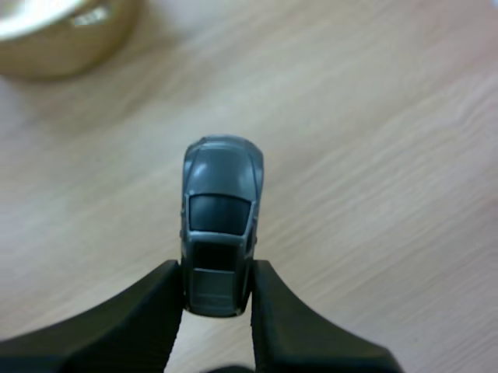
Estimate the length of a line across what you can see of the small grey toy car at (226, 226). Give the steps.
Real span ≈ 2.4 cm
Edges: (181, 224), (256, 228)
Span in the image = √((256 − 181)² + (228 − 224)²) = 75 px
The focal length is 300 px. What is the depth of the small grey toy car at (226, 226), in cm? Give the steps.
Distance = focal length × real span ÷ span in the image = 300 × 2.4 ÷ 75 = 9.6 cm
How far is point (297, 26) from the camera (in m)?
0.199
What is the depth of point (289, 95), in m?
0.192
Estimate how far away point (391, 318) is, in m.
0.178
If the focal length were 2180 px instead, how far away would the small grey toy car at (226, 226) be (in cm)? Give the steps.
Distance = focal length × real span ÷ span in the image = 2180 × 2.4 ÷ 75 = 69.8 cm
